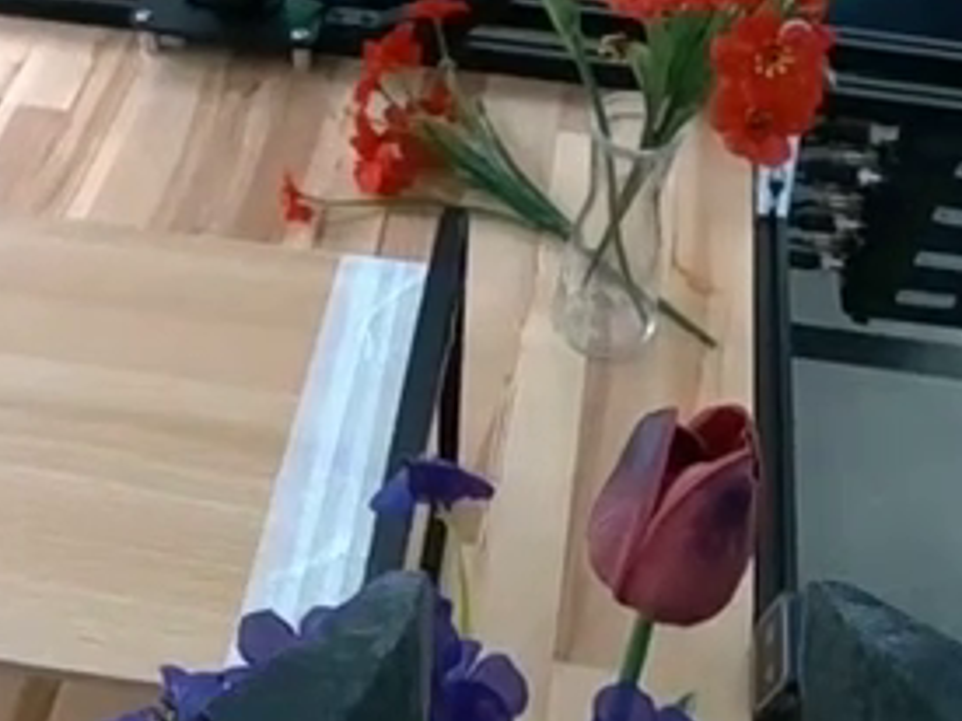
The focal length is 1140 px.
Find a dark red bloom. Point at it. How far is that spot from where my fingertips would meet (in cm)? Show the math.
Where the fingertips would meet: pixel (633, 636), depth ≈ 11.0 cm
Dark red bloom: pixel (673, 512), depth ≈ 22.6 cm
Forward = object depth - fingertip depth = 22.6 - 11.0 = 11.6 cm
Right of the fingertips ≈ 1.9 cm
Down from the fingertips ≈ -0.4 cm
Straight-line distance = sqrt(forward^2 + right^2 + down^2) = sqrt(11.6^2 + 1.9^2 + (-0.4)^2) = 11.8 cm
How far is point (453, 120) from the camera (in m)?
0.731
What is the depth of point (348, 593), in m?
0.386
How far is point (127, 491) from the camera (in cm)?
40.0
